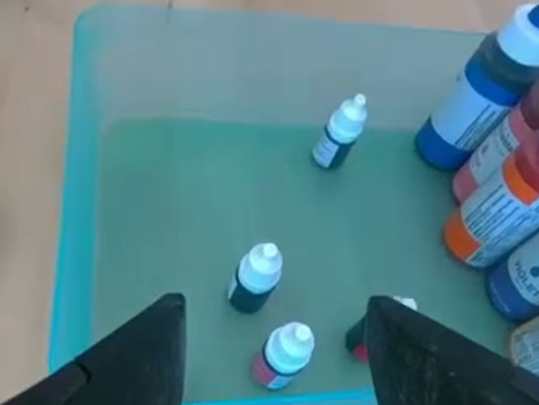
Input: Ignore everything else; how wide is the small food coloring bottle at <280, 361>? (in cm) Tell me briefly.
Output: The real width of the small food coloring bottle at <280, 361> is roughly 1.7 cm.
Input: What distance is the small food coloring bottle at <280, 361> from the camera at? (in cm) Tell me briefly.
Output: Looking through the camera, the small food coloring bottle at <280, 361> is about 20.8 cm away.
